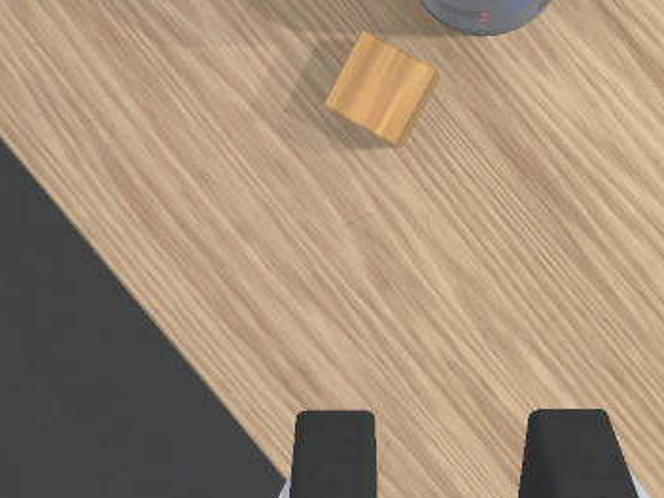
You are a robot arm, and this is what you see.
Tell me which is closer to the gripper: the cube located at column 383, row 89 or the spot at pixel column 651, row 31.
the cube located at column 383, row 89
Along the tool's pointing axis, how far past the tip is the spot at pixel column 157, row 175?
0.287 metres
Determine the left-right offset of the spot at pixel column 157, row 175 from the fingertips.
0.100 metres left
